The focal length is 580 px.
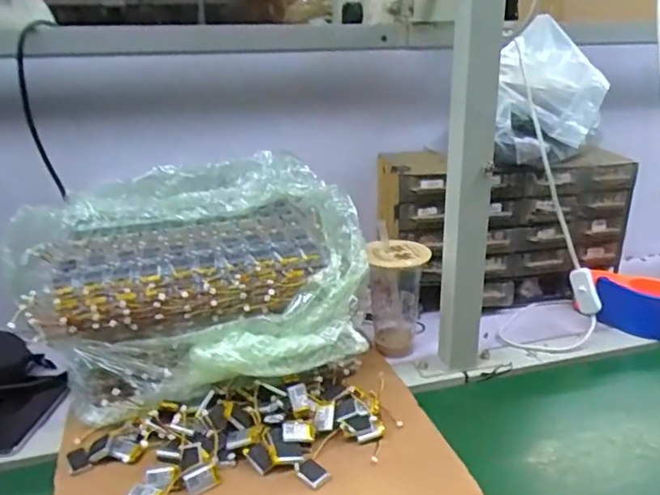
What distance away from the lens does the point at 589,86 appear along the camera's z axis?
73.4 centimetres

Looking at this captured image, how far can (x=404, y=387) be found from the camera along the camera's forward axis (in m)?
0.662

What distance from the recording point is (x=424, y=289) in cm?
83.7

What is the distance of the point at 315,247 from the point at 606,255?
473 millimetres

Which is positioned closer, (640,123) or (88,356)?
(88,356)

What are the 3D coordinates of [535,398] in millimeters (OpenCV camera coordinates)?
(241, 177, 667)

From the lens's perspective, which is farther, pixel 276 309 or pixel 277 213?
pixel 277 213

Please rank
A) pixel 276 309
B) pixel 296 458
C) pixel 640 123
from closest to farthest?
pixel 296 458, pixel 276 309, pixel 640 123

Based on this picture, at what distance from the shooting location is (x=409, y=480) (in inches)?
21.20

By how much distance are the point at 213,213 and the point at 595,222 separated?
54.4cm

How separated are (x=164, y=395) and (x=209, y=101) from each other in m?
0.629

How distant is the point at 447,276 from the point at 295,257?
0.590ft

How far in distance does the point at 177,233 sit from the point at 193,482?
0.986ft

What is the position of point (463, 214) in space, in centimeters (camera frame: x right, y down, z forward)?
(14.8, -3.6, 63.1)

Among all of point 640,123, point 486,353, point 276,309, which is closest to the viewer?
point 276,309

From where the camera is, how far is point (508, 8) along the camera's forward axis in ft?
1.831

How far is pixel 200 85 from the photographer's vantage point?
1024 millimetres

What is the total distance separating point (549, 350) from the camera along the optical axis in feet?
2.466

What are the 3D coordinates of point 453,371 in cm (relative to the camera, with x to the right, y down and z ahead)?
(15.2, 15.2, 70.5)

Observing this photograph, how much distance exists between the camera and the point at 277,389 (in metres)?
0.628

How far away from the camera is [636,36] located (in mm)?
1015

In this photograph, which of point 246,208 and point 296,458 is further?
point 246,208

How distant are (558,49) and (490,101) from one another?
0.231 m
